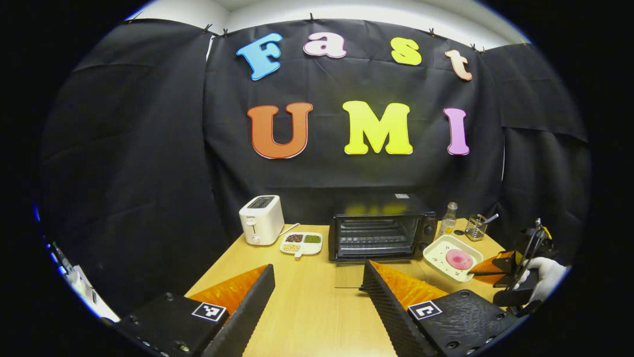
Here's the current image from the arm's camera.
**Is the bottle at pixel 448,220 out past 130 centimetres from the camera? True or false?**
False

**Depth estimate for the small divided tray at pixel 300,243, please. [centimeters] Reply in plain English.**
It's about 63.9 centimetres away.

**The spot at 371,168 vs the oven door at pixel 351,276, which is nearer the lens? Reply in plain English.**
The oven door at pixel 351,276 is closest.

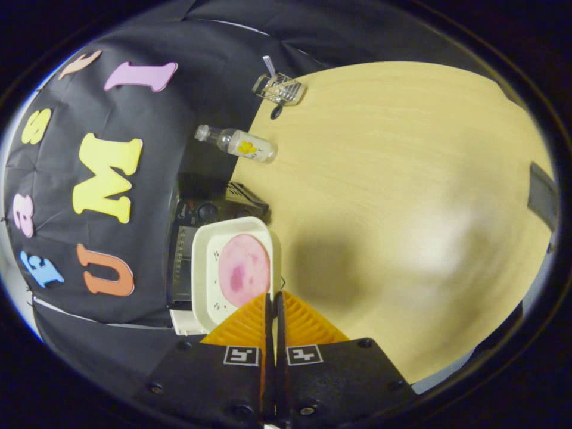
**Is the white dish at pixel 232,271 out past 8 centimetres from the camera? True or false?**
True

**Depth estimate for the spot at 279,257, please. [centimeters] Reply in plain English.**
It's about 14.8 centimetres away.

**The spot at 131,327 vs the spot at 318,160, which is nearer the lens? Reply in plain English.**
The spot at 318,160 is closest.

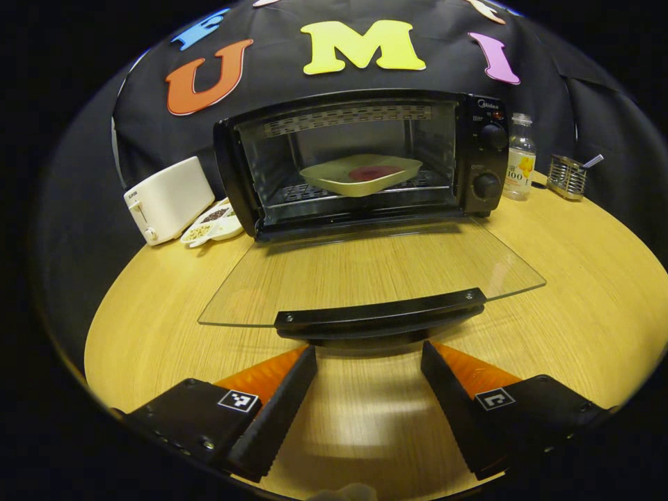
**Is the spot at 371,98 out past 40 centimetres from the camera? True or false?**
False

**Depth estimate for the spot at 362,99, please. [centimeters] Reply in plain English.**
It's about 16.9 centimetres away.

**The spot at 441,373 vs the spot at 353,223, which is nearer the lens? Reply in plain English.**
The spot at 441,373 is closest.

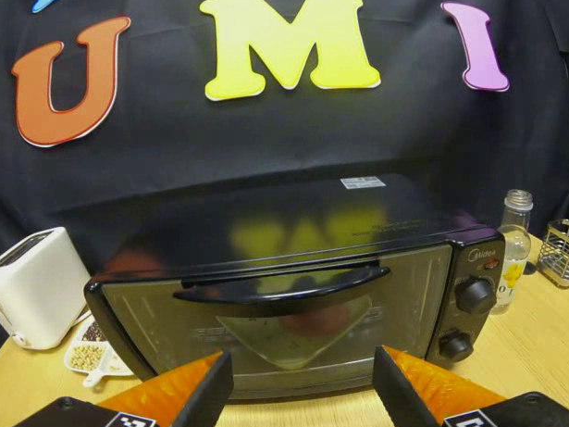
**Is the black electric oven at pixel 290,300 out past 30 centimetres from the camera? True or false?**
False

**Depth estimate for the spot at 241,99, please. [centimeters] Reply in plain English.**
It's about 49.9 centimetres away.

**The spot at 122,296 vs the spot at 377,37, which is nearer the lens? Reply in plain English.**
The spot at 122,296 is closest.

